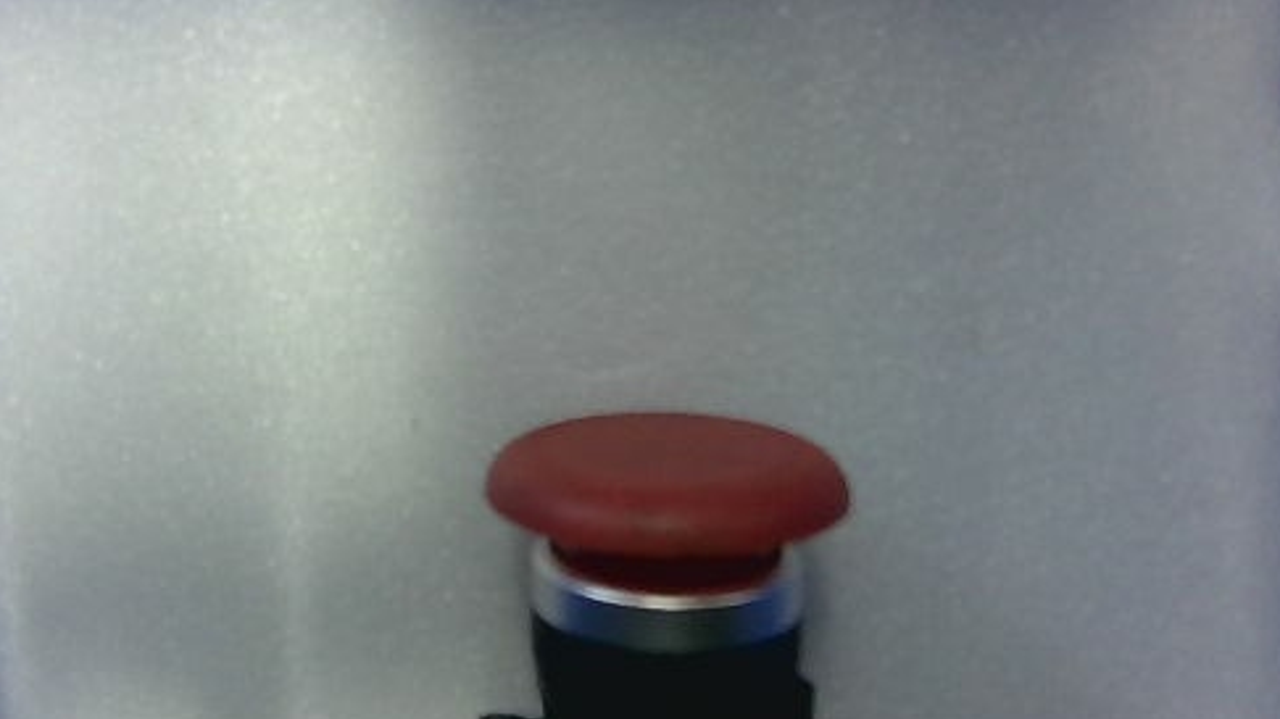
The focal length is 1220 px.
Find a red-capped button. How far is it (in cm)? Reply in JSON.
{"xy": [617, 485], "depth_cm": 12.2}
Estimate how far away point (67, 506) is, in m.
0.15
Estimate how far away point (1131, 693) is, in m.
0.16
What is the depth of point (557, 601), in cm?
12.8
